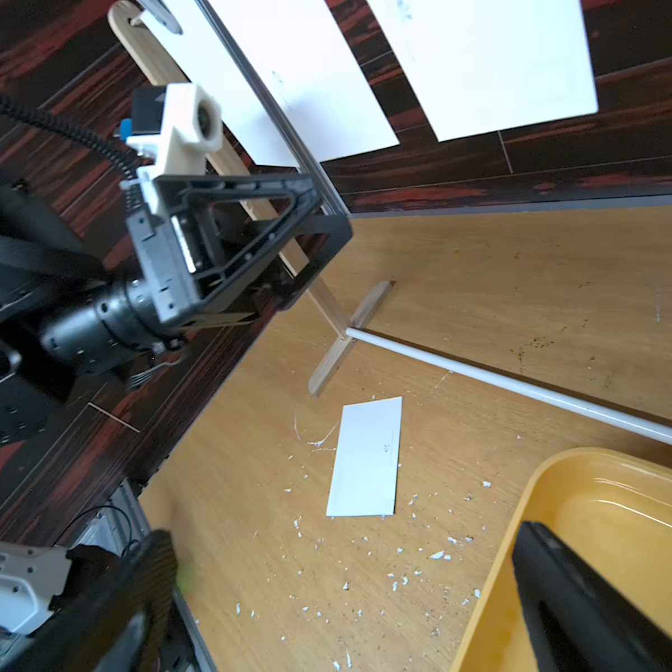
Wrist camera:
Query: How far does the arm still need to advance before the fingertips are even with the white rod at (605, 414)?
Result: 23 centimetres
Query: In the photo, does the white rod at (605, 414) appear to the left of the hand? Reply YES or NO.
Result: NO
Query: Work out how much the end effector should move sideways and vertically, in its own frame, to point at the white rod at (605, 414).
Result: right by 25 centimetres, down by 13 centimetres
